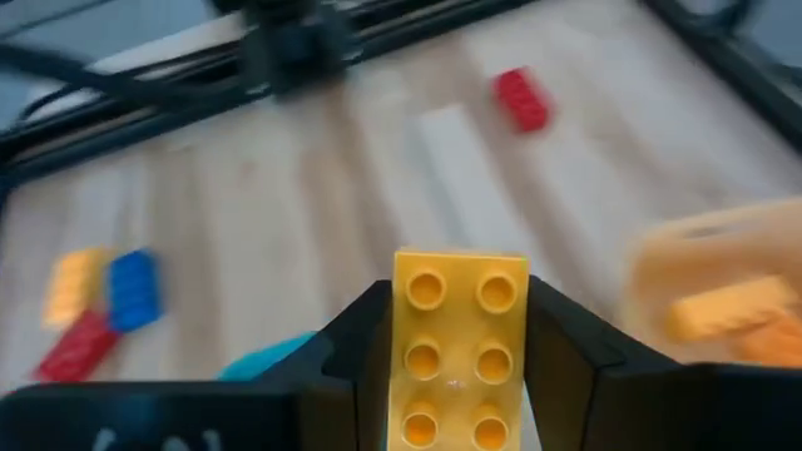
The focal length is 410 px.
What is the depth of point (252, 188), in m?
0.395
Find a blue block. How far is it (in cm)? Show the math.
Position in the image: (132, 277)
Endpoints: (131, 253), (136, 329)
Size in the image = sqrt((136 - 131)^2 + (329 - 253)^2) = 76 px
True size: about 6.7 cm
Depth = focal length * true size / size in the image = 410 * 6.7 / 76 = 36.1 cm
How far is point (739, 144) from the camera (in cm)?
33.1
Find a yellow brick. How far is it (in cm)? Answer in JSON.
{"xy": [458, 292], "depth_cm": 9.4}
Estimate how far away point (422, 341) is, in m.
0.093
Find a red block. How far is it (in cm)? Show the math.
Position in the image: (88, 342)
Endpoints: (60, 338), (95, 368)
Size in the image = sqrt((95 - 60)^2 + (368 - 338)^2) = 46 px
True size: about 3.7 cm
Depth = focal length * true size / size in the image = 410 * 3.7 / 46 = 33.0 cm
